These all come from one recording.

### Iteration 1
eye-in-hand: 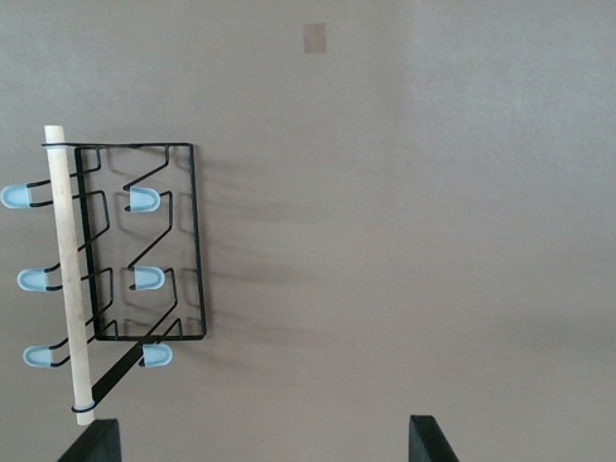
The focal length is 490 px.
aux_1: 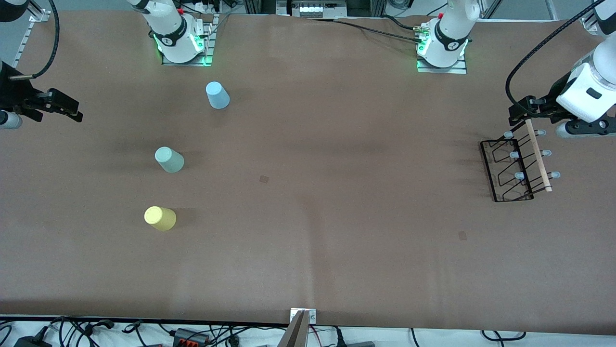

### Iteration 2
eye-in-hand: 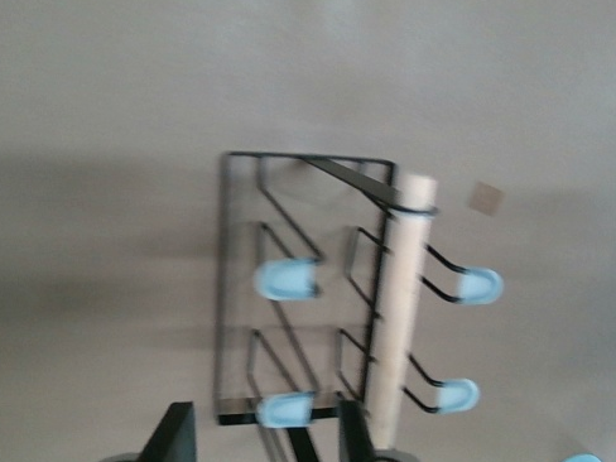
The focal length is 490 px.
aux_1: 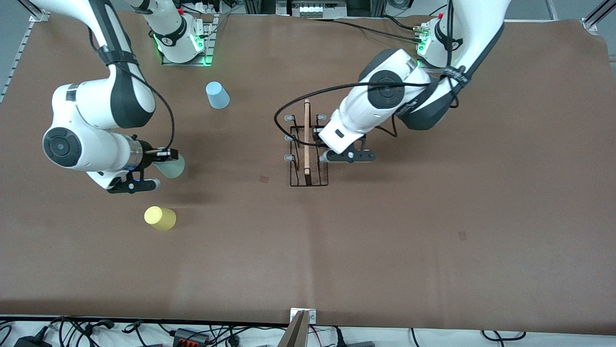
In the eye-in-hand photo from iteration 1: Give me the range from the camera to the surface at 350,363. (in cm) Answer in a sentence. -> Looking through the camera, the surface at 350,363 is about 57.6 cm away.
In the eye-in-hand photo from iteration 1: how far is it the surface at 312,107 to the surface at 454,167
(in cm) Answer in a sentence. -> The surface at 312,107 and the surface at 454,167 sit about 16.8 cm from each other.
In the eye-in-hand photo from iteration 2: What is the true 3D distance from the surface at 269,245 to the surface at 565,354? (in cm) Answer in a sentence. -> The 3D distance between the surface at 269,245 and the surface at 565,354 comes to 33.1 cm.
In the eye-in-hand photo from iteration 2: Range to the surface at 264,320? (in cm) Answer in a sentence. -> The distance between the lens and the surface at 264,320 is 40.3 cm.
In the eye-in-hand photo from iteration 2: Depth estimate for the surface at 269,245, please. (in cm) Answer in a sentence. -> By my estimate, the surface at 269,245 is 38.7 cm from the camera.
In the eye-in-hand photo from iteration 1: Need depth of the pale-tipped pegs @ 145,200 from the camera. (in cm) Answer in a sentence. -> The pale-tipped pegs @ 145,200 appear at a camera distance of 47.0 cm.
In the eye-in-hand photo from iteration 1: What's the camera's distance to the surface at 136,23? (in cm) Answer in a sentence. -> From where the picture was taken, the surface at 136,23 is about 51.9 cm away.
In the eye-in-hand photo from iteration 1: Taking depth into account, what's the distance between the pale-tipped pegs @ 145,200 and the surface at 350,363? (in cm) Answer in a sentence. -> The distance of the pale-tipped pegs @ 145,200 from the surface at 350,363 is about 29.8 cm.
